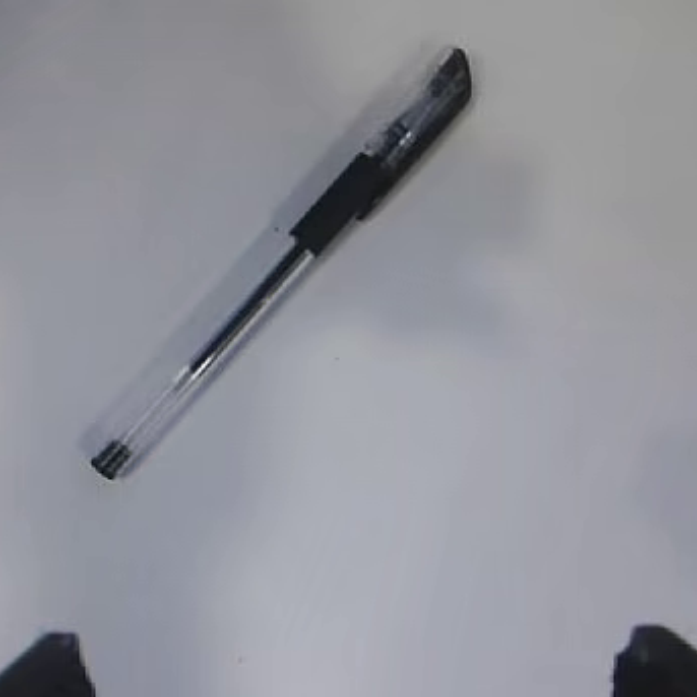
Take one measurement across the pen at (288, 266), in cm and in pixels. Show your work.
Actual span ≈ 14.8 cm
Edges: (104, 474), (468, 64)
Span in the image = √((468 - 104)² + (474 - 64)²) = 548 px
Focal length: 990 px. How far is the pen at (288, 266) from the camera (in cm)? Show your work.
Distance = focal length × actual span / span in the image = 990 × 14.8 / 548 = 26.7 cm
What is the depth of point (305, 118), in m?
0.274
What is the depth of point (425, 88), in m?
0.273
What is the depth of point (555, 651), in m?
0.291
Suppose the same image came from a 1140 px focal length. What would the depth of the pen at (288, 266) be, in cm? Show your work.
Distance = focal length × actual span / span in the image = 1140 × 14.8 / 548 = 30.8 cm
